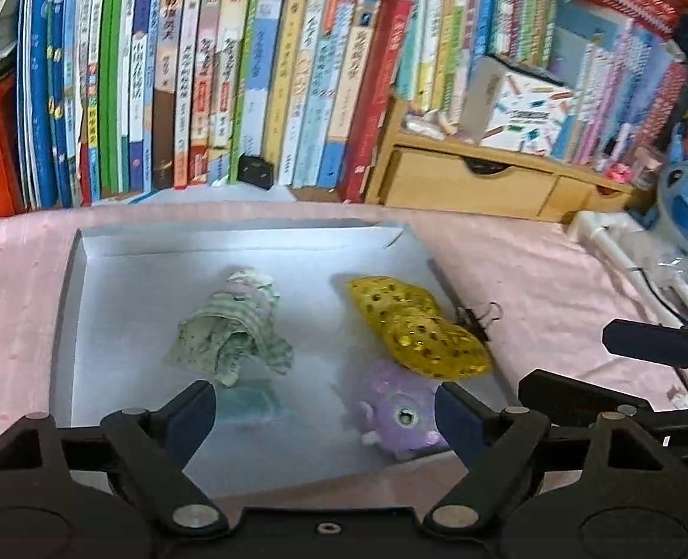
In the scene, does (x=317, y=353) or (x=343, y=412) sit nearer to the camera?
(x=343, y=412)

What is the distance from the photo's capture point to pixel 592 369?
14.86 inches

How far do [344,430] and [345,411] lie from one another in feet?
0.050

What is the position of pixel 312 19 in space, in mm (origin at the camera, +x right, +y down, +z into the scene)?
(-28, -244, 363)

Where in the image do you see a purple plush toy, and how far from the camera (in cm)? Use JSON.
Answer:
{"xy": [400, 412], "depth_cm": 25.8}

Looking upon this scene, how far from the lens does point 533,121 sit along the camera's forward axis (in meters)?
0.471

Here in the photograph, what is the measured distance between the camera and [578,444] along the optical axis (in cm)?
8.2

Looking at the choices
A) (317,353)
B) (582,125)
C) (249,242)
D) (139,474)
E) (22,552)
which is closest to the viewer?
(22,552)

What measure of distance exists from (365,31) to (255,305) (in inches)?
11.71

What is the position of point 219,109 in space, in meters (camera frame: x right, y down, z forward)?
(-0.120, -0.166, 0.397)

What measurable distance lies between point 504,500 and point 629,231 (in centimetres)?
60.7

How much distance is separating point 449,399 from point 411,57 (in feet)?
1.325

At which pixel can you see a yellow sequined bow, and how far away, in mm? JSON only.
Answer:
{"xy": [417, 329], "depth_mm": 292}

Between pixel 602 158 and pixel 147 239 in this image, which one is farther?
pixel 602 158

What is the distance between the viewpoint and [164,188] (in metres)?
0.434

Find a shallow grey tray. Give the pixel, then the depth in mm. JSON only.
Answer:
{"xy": [70, 323], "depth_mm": 264}

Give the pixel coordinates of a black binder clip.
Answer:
(478, 322)

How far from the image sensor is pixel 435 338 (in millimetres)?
288

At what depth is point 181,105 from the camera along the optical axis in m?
0.375

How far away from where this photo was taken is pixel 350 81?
419mm

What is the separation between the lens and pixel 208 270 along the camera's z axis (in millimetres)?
347
